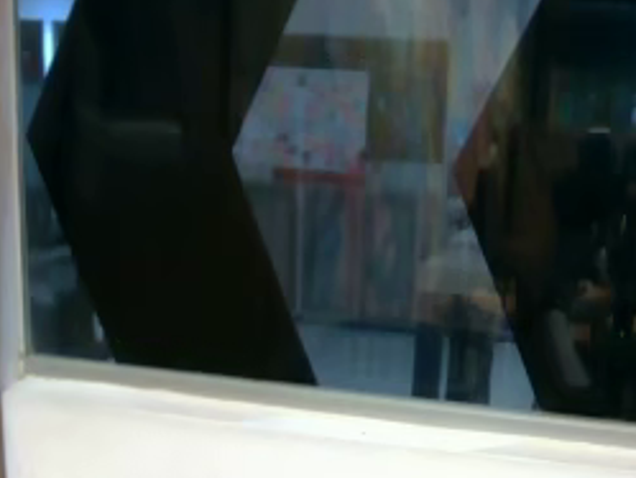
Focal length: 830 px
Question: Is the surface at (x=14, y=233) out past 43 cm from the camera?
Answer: Yes.

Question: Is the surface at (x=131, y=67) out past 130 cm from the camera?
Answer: No.

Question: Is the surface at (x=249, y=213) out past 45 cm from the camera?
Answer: Yes.

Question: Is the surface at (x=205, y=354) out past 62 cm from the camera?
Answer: Yes.

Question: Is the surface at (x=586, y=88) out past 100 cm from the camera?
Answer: No.

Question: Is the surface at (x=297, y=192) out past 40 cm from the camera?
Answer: Yes.

